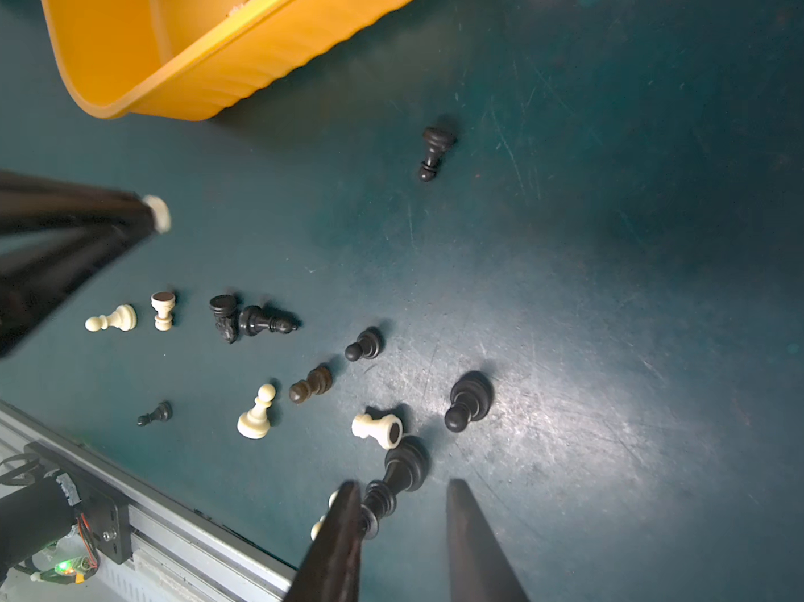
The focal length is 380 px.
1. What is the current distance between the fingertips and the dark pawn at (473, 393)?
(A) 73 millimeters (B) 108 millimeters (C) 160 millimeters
B
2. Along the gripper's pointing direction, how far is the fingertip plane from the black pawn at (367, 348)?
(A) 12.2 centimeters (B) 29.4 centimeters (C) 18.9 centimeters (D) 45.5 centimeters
A
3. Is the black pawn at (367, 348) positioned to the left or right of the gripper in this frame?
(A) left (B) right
A
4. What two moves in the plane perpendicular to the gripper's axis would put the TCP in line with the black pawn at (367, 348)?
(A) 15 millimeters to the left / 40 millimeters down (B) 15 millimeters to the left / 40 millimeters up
A
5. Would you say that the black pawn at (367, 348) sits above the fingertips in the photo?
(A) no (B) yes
B
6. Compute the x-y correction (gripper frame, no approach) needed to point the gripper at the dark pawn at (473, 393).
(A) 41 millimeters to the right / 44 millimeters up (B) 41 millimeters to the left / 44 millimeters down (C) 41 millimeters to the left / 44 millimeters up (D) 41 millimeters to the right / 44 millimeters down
D
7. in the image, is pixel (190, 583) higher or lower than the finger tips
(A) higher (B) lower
B
